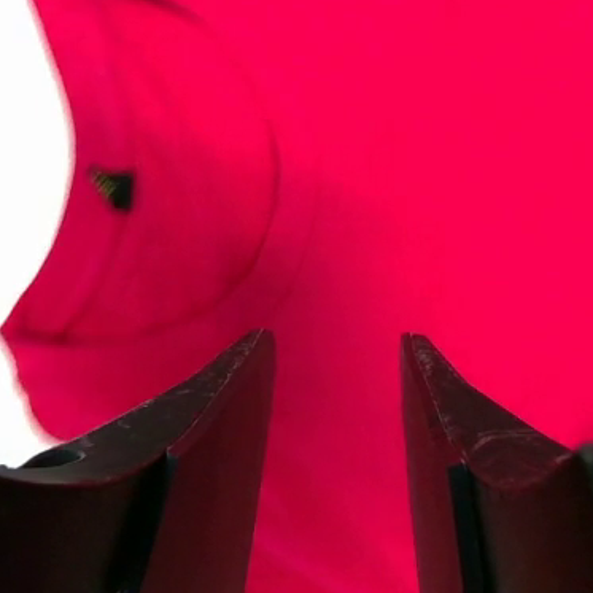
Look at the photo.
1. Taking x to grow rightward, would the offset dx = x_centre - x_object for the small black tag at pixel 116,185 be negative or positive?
Positive.
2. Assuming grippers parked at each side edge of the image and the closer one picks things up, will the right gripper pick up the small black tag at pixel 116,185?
No.
